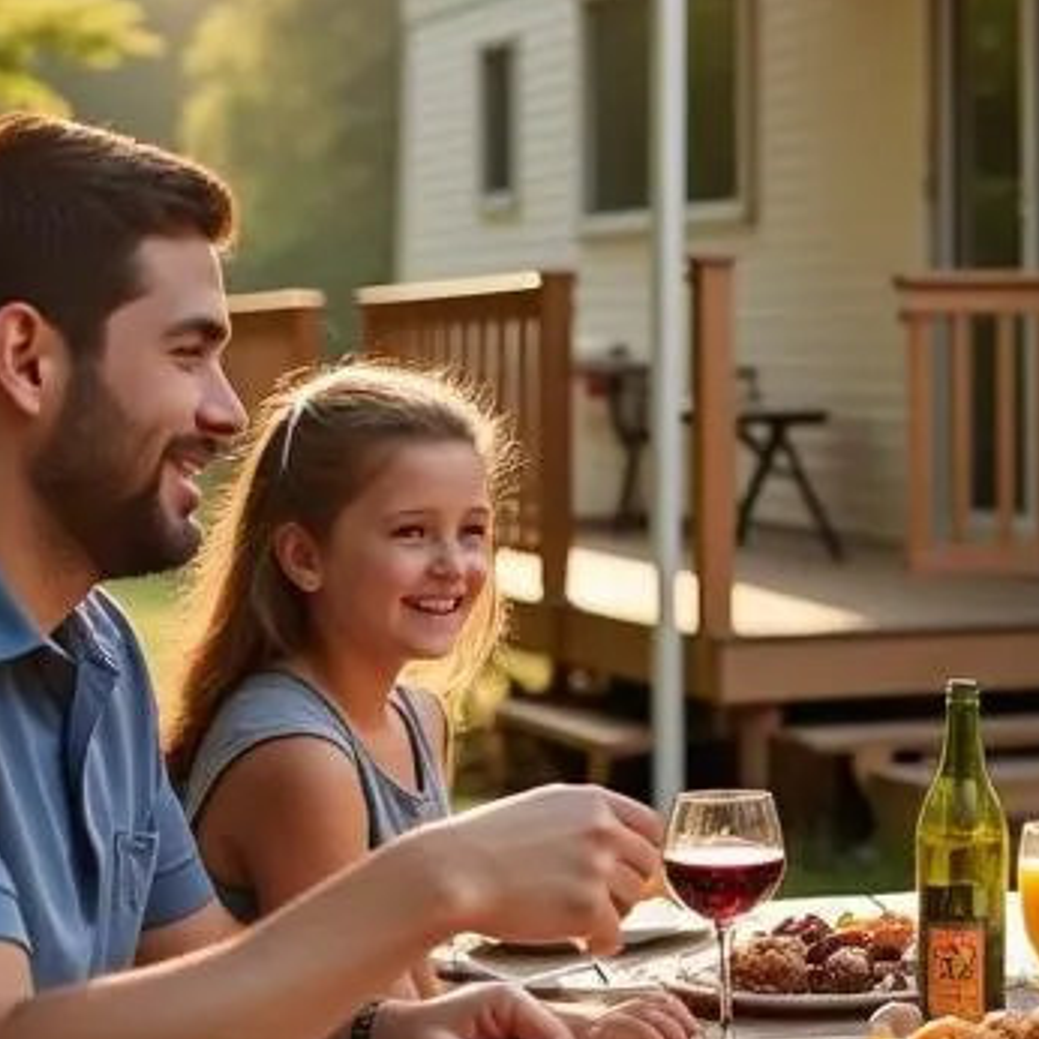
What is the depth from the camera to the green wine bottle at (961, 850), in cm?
301.0
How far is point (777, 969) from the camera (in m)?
3.201
